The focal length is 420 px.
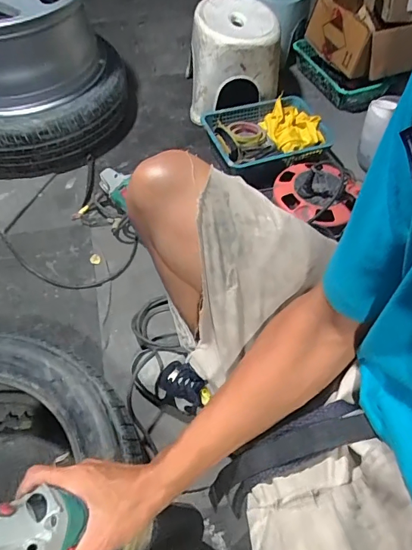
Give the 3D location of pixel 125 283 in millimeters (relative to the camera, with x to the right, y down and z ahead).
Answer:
(-177, 18, 920)

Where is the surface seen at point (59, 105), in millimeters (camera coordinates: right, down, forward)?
(-360, -417, 1044)

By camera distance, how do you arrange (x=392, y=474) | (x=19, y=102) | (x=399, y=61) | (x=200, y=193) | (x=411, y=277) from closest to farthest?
1. (x=411, y=277)
2. (x=392, y=474)
3. (x=200, y=193)
4. (x=19, y=102)
5. (x=399, y=61)

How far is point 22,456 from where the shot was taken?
71.5 centimetres

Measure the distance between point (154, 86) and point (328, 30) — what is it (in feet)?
1.74

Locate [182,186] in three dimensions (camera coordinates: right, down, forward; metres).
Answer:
(-0.025, -0.093, 0.443)

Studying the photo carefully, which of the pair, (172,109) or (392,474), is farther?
(172,109)

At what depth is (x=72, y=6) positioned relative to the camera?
91.7 centimetres

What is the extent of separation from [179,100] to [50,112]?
0.40m

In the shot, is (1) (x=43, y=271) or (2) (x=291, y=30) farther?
(2) (x=291, y=30)

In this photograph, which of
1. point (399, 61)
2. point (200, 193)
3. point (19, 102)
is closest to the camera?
point (200, 193)

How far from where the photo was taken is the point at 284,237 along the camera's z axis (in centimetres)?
45.1

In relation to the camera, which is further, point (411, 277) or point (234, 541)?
point (234, 541)

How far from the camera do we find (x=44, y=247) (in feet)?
3.18

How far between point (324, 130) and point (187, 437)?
3.042ft

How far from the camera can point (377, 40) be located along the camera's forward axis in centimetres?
113.4

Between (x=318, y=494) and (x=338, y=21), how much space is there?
122.7cm

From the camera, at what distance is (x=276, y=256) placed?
1.471ft

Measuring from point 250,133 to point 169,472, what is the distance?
94.0cm

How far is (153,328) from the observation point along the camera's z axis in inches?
32.51

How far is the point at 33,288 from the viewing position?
902 mm

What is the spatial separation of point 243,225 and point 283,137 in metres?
0.73

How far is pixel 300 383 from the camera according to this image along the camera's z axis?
0.41m
